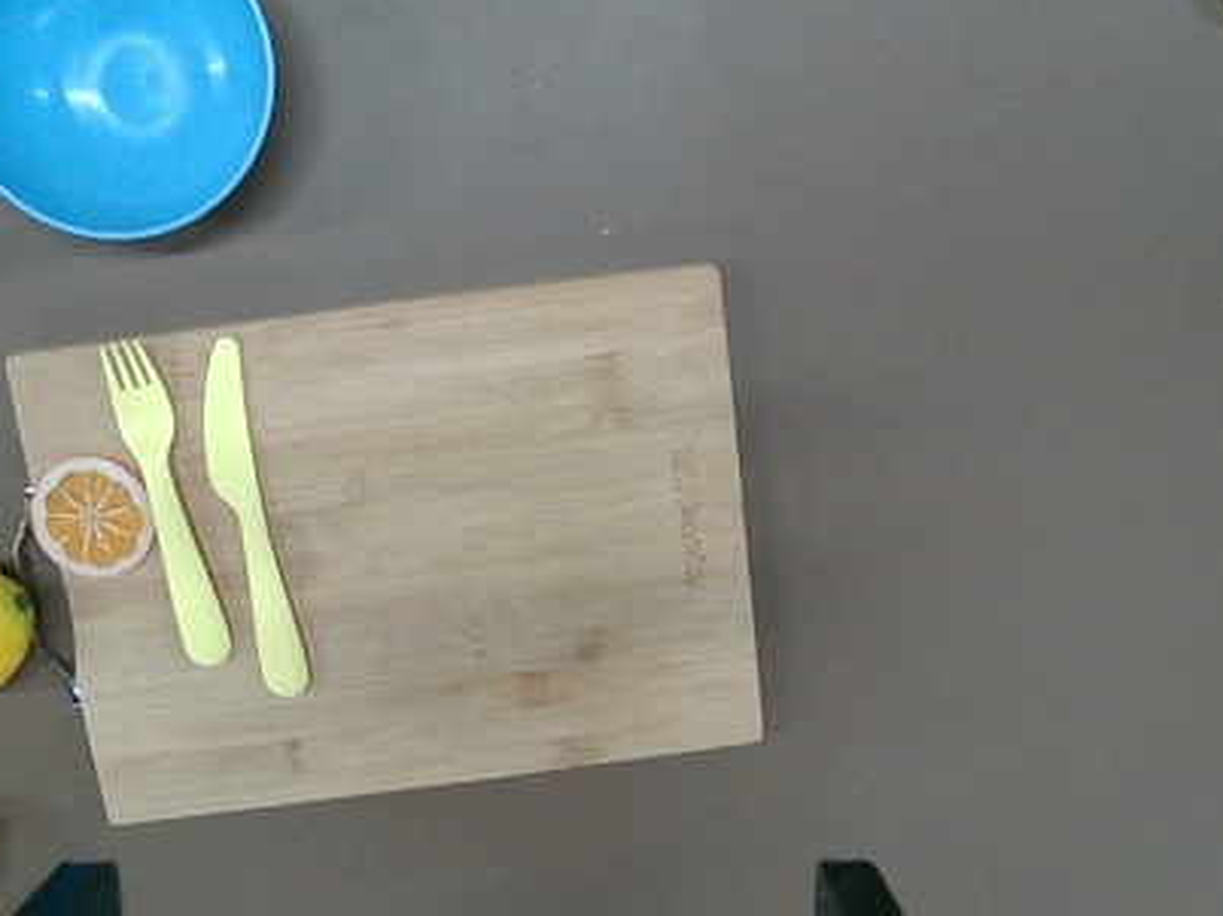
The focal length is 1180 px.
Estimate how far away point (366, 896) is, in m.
0.608
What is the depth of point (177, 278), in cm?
54.4
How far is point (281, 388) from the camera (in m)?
0.543
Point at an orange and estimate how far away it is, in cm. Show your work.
Location: (92, 521)
Opposite edges: (31, 517), (150, 517)
Size in pixels = 150 - 31 = 119 px
True size: about 5.5 cm
Depth = focal length * true size / size in pixels = 1180 * 5.5 / 119 = 54.5 cm
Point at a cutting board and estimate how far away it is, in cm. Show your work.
Location: (497, 473)
Opposite edges: (65, 587), (741, 503)
Size in pixels = sqrt((741 - 65)^2 + (587 - 503)^2) = 681 px
True size: about 32.3 cm
Depth = focal length * true size / size in pixels = 1180 * 32.3 / 681 = 56.0 cm
